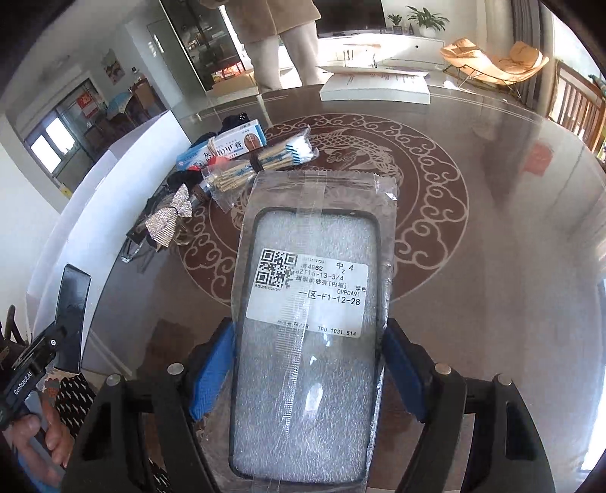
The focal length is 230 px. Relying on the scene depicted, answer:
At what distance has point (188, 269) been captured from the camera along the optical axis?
0.765ft

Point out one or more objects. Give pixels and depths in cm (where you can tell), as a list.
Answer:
- blue medicine box (222,147): 30.3 cm
- white flat box (375,87): 32.1 cm
- round glass table (492,226)
- glittery bow (167,220): 21.2 cm
- clear plastic bag (310,322)

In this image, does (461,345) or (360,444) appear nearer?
(360,444)

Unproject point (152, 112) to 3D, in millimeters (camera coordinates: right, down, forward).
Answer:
(-2877, -2751, 3004)

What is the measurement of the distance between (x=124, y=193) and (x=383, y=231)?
0.396 m

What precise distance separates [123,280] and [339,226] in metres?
0.321

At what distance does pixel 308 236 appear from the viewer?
0.114 m

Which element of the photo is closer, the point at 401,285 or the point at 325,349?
the point at 325,349

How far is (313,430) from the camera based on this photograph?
8.7 centimetres

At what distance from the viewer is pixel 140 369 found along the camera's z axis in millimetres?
184

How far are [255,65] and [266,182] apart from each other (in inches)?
45.47

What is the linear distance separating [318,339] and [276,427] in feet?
0.161

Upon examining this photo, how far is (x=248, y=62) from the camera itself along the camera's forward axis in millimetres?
2241

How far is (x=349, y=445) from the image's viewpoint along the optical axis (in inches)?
3.22

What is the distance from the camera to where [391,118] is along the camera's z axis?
296mm

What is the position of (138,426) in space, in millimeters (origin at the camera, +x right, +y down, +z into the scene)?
(-66, 66, 56)

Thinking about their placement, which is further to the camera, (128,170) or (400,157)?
(128,170)

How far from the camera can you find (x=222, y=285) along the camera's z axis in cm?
21.1
